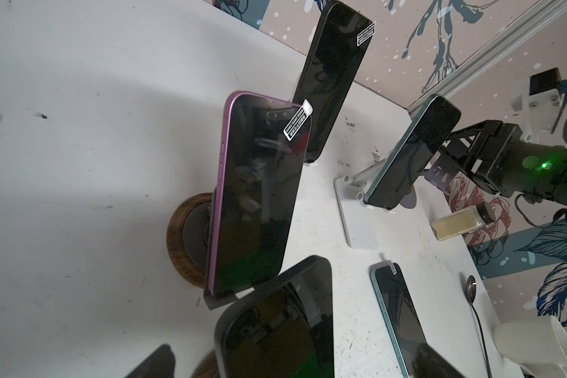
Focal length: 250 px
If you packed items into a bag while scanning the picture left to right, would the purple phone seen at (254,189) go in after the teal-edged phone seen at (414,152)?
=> No.
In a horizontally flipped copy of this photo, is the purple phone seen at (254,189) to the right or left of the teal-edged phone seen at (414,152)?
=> Right.
